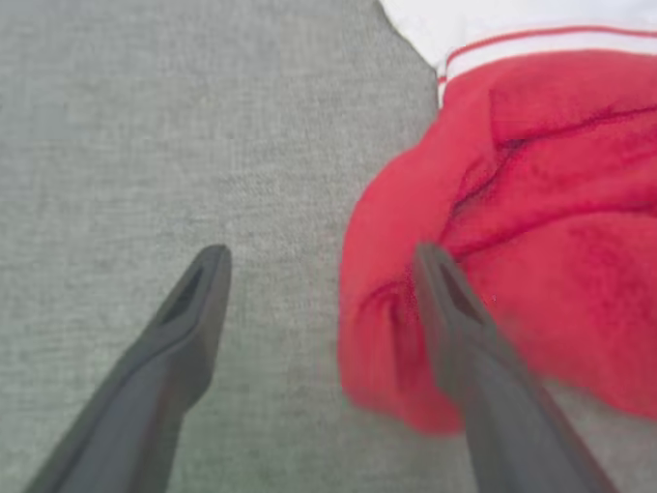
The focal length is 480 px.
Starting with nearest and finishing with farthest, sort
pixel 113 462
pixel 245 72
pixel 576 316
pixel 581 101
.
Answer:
pixel 113 462 → pixel 576 316 → pixel 581 101 → pixel 245 72

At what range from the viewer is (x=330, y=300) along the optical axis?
133 millimetres

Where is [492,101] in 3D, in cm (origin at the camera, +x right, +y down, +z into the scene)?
(4.7, -4.2, 13.5)

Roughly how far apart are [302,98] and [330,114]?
0.039 ft

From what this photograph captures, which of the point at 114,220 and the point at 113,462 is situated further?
the point at 114,220

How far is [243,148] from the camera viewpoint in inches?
5.96

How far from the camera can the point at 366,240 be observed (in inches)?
4.94

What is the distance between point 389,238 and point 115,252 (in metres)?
0.080

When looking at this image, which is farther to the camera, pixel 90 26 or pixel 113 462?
pixel 90 26

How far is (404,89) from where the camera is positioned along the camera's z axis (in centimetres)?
16.0

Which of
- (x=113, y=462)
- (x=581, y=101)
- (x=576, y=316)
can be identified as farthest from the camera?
(x=581, y=101)

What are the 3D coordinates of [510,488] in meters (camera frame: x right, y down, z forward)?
(0.024, 0.032, 0.062)

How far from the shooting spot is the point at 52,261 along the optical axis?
0.139 meters

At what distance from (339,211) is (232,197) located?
3.3 cm

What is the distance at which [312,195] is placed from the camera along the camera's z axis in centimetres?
14.5

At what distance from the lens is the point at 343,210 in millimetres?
143

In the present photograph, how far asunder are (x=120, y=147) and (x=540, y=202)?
0.426 ft

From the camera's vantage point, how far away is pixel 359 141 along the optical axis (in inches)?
5.98

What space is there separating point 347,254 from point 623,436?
8.7 centimetres

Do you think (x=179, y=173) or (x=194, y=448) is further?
(x=179, y=173)

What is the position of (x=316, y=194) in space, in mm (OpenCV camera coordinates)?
(-4, -16, 145)

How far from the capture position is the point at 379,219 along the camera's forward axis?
0.126 m

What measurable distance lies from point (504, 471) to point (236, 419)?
0.256 ft
